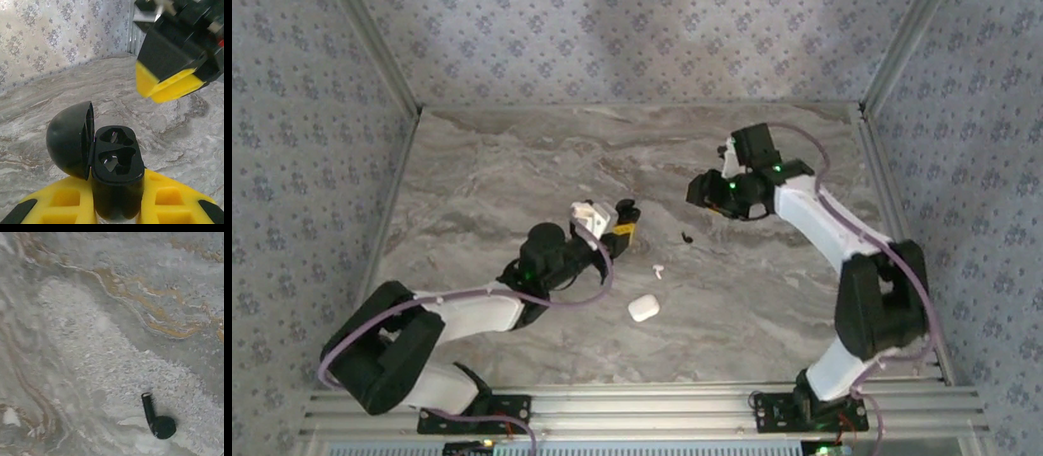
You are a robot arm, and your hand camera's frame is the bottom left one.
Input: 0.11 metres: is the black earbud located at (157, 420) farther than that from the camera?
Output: Yes
